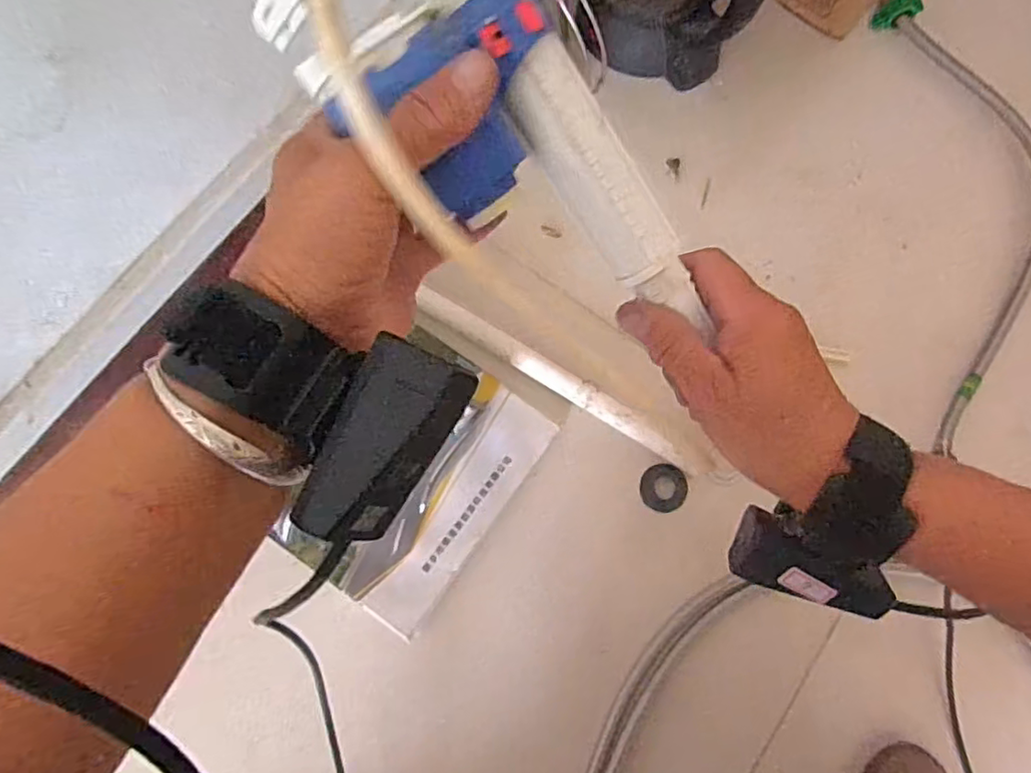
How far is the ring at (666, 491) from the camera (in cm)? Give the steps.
Edge pixels: (663, 463), (663, 514)
True size ≈ 4.6 cm
Size in pixels = 514 - 463 = 51 px
Focal length ≈ 610 px
Distance = focal length · true size / size in pixels = 610 · 4.6 / 51 = 55.0 cm
